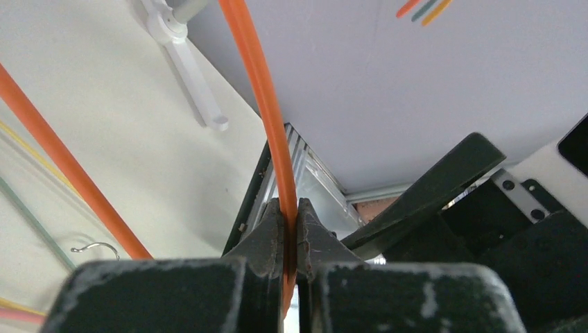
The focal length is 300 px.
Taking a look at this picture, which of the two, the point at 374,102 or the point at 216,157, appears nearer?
the point at 216,157

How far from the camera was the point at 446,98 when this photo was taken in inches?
22.30

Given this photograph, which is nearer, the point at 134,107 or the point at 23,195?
the point at 23,195

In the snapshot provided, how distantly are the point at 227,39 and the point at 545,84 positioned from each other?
1.884 feet

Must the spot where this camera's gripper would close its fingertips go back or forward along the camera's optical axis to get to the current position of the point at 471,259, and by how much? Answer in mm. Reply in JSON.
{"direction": "forward", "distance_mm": 20}

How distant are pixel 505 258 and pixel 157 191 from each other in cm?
40.5

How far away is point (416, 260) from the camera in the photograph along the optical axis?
0.186 m

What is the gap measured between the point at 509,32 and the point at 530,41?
0.120ft

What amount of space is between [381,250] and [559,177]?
0.344 ft

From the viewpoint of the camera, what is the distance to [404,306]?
3.1 cm

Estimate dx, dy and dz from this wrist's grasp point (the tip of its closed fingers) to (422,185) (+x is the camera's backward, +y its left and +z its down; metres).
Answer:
(-0.022, -0.075, -0.007)

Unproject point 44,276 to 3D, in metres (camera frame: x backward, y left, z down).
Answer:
(-0.304, 0.259, 0.112)

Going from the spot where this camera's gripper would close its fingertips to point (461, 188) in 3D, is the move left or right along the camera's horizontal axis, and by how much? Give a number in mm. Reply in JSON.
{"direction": "right", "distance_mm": 96}

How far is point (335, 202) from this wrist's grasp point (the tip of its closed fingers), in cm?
68.5

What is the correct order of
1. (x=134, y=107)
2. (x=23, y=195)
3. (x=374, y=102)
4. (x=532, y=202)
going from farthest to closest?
(x=374, y=102) > (x=134, y=107) > (x=23, y=195) > (x=532, y=202)

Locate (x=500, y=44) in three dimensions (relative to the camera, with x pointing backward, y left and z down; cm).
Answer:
(-46.9, -32.5, -19.7)

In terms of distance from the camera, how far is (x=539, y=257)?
0.150 meters

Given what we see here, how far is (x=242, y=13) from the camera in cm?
9.4

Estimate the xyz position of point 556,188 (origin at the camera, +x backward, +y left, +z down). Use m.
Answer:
(-0.160, -0.142, 0.011)

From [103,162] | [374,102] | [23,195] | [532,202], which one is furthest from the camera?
[374,102]

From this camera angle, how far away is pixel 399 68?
543mm

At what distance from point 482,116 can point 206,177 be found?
0.534 meters

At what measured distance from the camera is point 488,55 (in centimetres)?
48.6

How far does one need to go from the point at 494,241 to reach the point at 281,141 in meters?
0.143

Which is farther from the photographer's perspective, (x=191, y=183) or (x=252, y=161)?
(x=252, y=161)

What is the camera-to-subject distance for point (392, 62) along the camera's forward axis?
1.760 feet

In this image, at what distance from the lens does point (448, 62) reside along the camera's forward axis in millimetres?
510
